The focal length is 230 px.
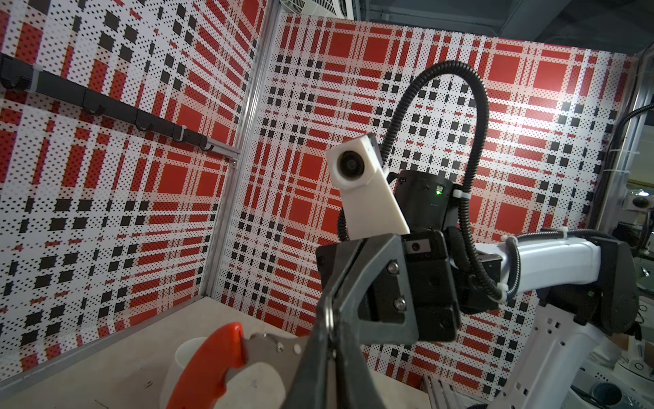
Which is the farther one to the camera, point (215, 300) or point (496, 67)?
point (215, 300)

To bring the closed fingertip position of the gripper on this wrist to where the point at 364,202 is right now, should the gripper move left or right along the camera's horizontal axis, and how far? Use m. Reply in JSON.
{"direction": "right", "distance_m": 0.027}

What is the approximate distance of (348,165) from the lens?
17.7 centimetres

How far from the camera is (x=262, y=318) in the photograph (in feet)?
2.535

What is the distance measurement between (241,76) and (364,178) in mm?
713

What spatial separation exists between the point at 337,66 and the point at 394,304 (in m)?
0.747

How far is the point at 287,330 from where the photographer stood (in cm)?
75.2

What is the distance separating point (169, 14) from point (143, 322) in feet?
2.204

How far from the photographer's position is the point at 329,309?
0.101 metres

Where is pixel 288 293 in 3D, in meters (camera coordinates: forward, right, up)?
(0.756, -0.143, -0.279)

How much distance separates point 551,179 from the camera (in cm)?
61.2

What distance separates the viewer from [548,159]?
61.5cm

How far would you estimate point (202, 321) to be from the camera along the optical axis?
24.78 inches

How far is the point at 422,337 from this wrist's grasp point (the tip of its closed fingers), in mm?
89

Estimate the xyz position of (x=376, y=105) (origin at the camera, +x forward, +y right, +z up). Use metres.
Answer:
(0.705, 0.135, 0.278)

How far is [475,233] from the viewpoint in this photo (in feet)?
2.120

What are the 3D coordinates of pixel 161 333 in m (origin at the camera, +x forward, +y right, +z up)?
(0.550, -0.409, -0.293)

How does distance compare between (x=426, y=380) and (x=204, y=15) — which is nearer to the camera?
(x=204, y=15)

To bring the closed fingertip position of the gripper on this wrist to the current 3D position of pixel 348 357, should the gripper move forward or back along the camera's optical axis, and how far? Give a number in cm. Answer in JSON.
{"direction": "back", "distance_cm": 2.2}

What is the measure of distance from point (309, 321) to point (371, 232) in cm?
64.7

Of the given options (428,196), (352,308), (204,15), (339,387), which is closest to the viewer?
(339,387)

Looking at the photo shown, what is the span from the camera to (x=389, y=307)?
148mm

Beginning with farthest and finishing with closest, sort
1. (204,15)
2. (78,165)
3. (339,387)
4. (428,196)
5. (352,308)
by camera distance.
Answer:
1. (204,15)
2. (78,165)
3. (428,196)
4. (352,308)
5. (339,387)

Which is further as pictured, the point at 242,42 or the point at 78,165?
the point at 242,42

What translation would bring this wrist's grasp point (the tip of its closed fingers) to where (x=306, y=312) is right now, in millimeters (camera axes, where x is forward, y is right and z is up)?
(649, -82, -282)

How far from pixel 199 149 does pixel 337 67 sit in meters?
0.476

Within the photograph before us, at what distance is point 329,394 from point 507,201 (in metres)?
0.744
